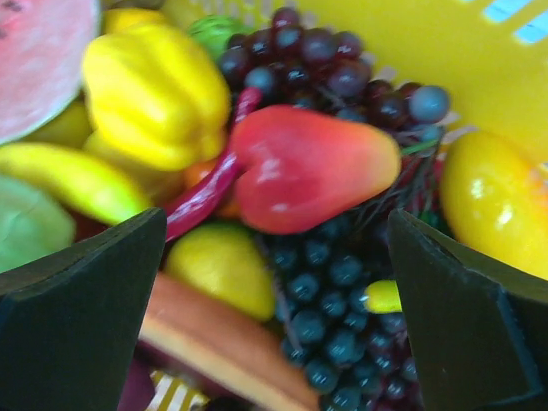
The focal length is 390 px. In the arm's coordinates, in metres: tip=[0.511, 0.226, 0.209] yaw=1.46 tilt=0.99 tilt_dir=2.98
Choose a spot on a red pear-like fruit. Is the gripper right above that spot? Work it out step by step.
Red pear-like fruit: pixel (310, 166)
Going straight down, the gripper lands at: (272, 219)
Error right in the picture ≈ 0.017 m
Error up in the picture ≈ 0.023 m
Picture right, in the arm's axes = (cos(yaw), sin(yaw)) = (cos(1.46), sin(1.46)) = (0.111, 0.994)
Picture up, in the arm's axes = (-sin(yaw), cos(yaw)) = (-0.994, 0.111)
Move = error right * picture right + error up * picture up = 0.017 * (0.111, 0.994) + 0.023 * (-0.994, 0.111) = (-0.021, 0.019) m
New position = tip + move = (0.511, 0.226) + (-0.021, 0.019) = (0.490, 0.245) m
Length of the move = sqrt((-0.021)^2 + 0.019^2) = 0.028 m
Lined up (within 0.02 m)? 0.028 >= 0.02, so no
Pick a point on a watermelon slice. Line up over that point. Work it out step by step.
Watermelon slice: pixel (25, 31)
Going straight down, the gripper lands at: (272, 219)
Error right in the picture ≈ -0.142 m
Error up in the picture ≈ 0.106 m
Picture right, in the arm's axes = (cos(yaw), sin(yaw)) = (cos(1.46), sin(1.46)) = (0.111, 0.994)
Picture up, in the arm's axes = (-sin(yaw), cos(yaw)) = (-0.994, 0.111)
Move = error right * picture right + error up * picture up = -0.142 * (0.111, 0.994) + 0.106 * (-0.994, 0.111) = (-0.121, -0.129) m
New position = tip + move = (0.511, 0.226) + (-0.121, -0.129) = (0.390, 0.097) m
Length of the move = sqrt((-0.121)^2 + (-0.129)^2) = 0.177 m
Lined up before moving (within 0.02 m)? 0.177 >= 0.02, so no
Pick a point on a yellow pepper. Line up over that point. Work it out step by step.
Yellow pepper: pixel (155, 91)
Going straight down, the gripper lands at: (272, 219)
Error right in the picture ≈ -0.058 m
Error up in the picture ≈ 0.063 m
Picture right, in the arm's axes = (cos(yaw), sin(yaw)) = (cos(1.46), sin(1.46)) = (0.111, 0.994)
Picture up, in the arm's axes = (-sin(yaw), cos(yaw)) = (-0.994, 0.111)
Move = error right * picture right + error up * picture up = -0.058 * (0.111, 0.994) + 0.063 * (-0.994, 0.111) = (-0.069, -0.051) m
New position = tip + move = (0.511, 0.226) + (-0.069, -0.051) = (0.442, 0.175) m
Length of the move = sqrt((-0.069)^2 + (-0.051)^2) = 0.086 m
Lined up before moving (within 0.02 m)? 0.086 >= 0.02, so no
